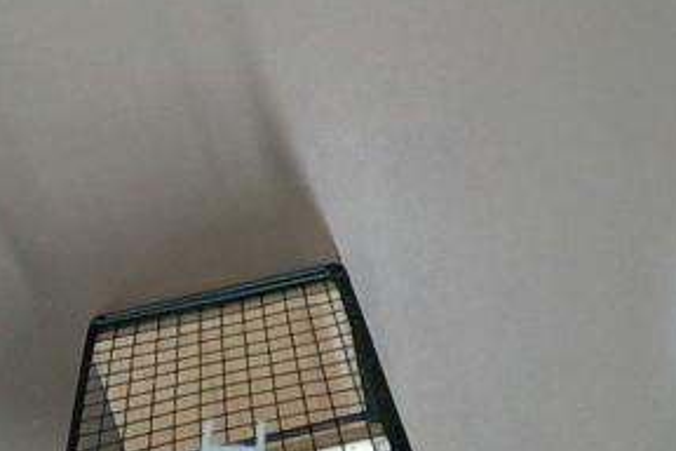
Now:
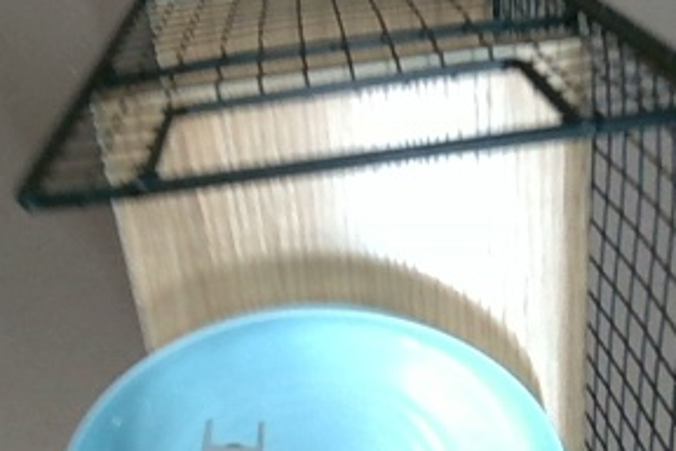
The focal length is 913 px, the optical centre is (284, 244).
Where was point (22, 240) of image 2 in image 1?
out of view
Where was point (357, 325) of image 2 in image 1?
out of view
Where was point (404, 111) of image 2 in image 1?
out of view
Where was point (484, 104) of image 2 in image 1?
out of view
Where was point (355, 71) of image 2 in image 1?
out of view
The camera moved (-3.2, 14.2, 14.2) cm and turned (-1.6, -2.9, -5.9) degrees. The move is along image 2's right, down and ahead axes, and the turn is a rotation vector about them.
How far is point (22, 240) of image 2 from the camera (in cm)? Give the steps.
In image 1: out of view, so can't triangulate
Depth by eye ≈ 47.5 cm
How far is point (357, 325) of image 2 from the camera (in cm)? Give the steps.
In image 1: out of view, so can't triangulate
Depth by eye ≈ 29.2 cm
